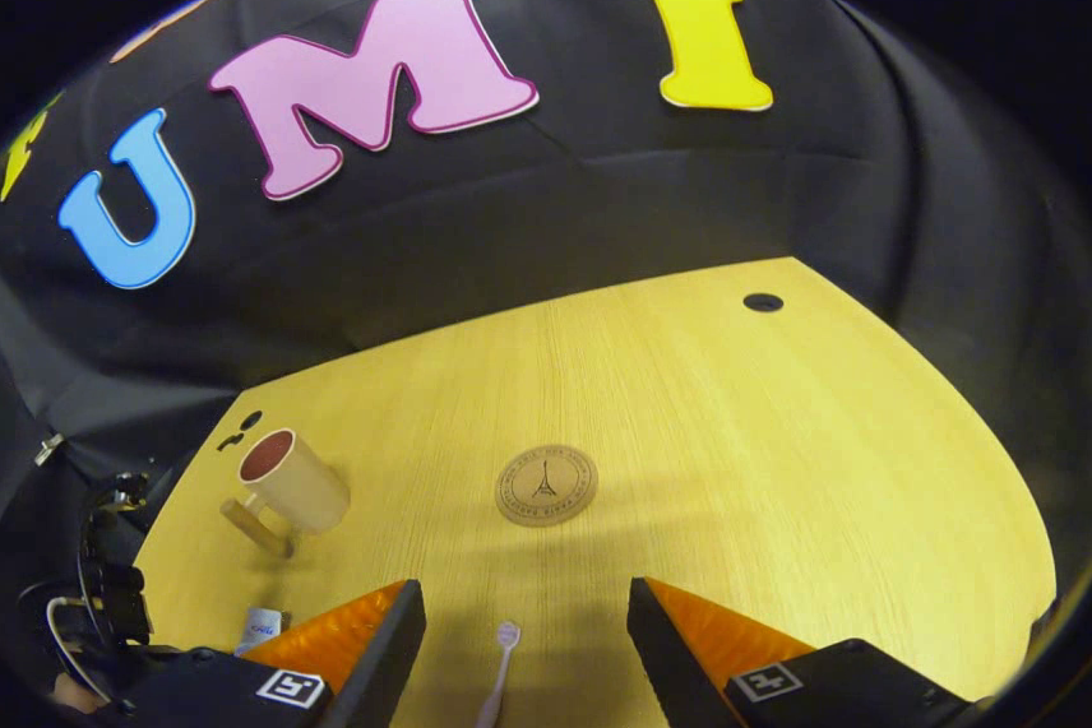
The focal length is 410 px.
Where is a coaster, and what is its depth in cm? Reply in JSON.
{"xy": [547, 480], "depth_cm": 34.1}
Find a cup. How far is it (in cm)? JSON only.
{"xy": [286, 477], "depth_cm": 32.9}
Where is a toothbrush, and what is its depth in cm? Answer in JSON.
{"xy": [508, 636], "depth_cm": 23.7}
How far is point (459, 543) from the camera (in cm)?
31.6
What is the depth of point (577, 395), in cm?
41.7
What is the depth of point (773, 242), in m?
0.48
